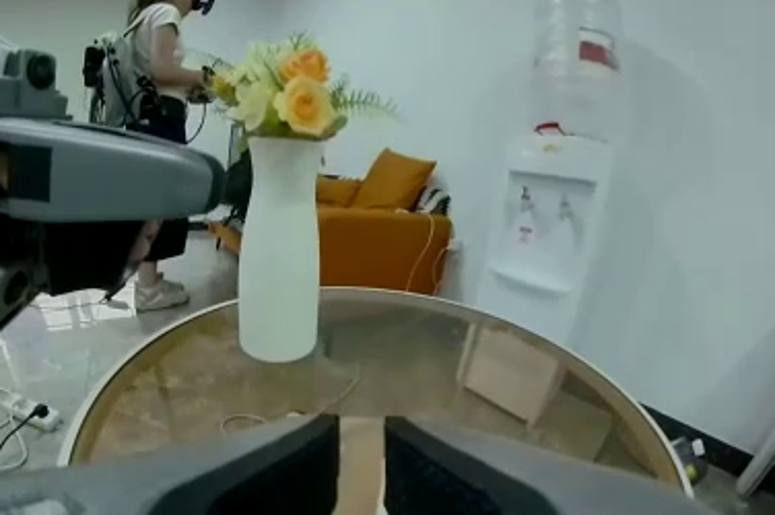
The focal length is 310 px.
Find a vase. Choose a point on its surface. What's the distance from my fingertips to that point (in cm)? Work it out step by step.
Where the fingertips would meet: at (347, 406), depth ~ 10.7 cm
Vase: at (281, 239), depth ~ 30.2 cm
Ahead = object depth - fingertip depth = 30.2 - 10.7 = 19.5 cm
Right of the fingertips ~ -7.8 cm
Down from the fingertips ~ -7.3 cm
Distance = sqrt(ahead**2 + right**2 + down**2) = sqrt(19.5**2 + (-7.8)**2 + (-7.3)**2) = 22.2 cm
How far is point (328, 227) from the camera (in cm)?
101.6
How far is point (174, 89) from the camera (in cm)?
110.3
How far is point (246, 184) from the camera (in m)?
1.989
